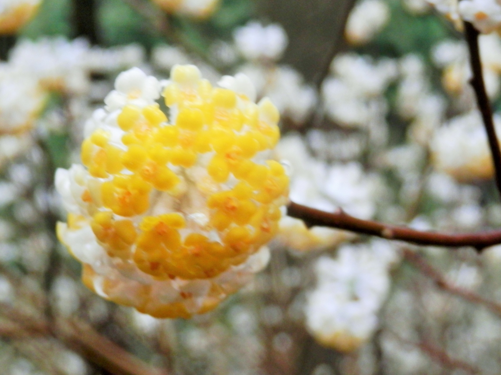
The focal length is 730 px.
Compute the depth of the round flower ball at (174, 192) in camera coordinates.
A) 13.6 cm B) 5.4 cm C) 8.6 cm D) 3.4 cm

A

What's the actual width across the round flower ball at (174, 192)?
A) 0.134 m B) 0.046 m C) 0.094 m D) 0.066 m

B

